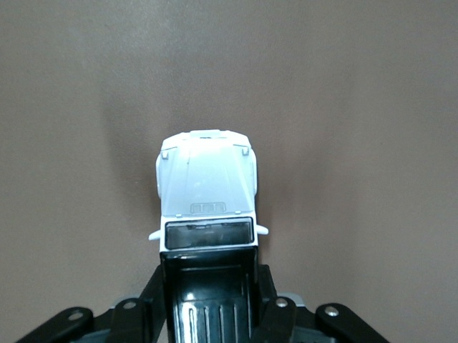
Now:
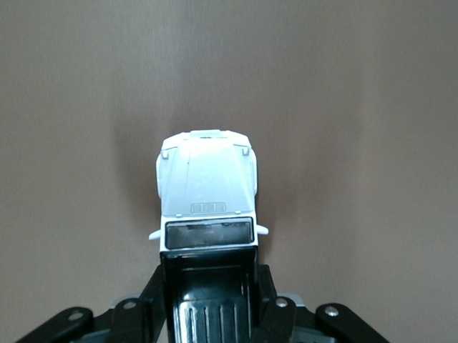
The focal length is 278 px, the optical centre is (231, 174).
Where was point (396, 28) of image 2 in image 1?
[389, 244]
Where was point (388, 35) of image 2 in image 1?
[381, 250]
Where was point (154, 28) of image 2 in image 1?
hidden
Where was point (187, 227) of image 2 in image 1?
moved
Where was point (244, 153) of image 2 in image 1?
moved
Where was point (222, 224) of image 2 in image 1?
moved
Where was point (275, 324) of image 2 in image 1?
on the gripper
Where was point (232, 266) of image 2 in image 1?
moved
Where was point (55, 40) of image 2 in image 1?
[89, 280]
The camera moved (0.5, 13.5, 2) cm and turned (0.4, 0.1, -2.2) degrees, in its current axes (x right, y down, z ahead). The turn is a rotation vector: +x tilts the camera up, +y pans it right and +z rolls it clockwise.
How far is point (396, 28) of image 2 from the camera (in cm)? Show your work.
Same point in image 1: (389, 244)
Lens distortion: small
Without the rotation = (389, 244) rotated by (-0.4, -0.1, 2.2) degrees = (386, 252)
Disparity in y = 252 - 28 = 224 px
Pixels from centre = 252 - 174 = 78 px
Depth = (focal length * move down - pixels from centre * move ahead) / disparity = (278 * 13.5 - 78 * 2) / 224 = (3753 - 156) / 224 = 3597 / 224 = 16.1 cm
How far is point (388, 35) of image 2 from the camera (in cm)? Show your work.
Same point in image 1: (381, 250)
Lens distortion: small
Without the rotation = (381, 250) rotated by (-0.4, -0.1, 2.2) degrees = (378, 258)
Disparity in y = 258 - 35 = 223 px
Pixels from centre = 258 - 174 = 84 px
Depth = (focal length * move down - pixels from centre * move ahead) / disparity = (278 * 13.5 - 84 * 2) / 223 = (3753 - 168) / 223 = 3585 / 223 = 16.1 cm
